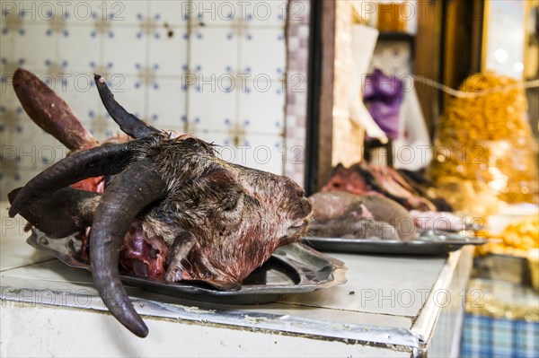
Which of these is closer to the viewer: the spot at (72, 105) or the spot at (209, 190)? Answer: The spot at (209, 190)
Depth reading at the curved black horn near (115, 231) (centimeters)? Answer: ~104.9 cm
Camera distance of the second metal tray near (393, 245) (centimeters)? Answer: ~158.3 cm
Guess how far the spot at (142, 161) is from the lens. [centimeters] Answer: ~113.4 cm
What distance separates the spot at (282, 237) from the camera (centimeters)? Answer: ~122.8 cm
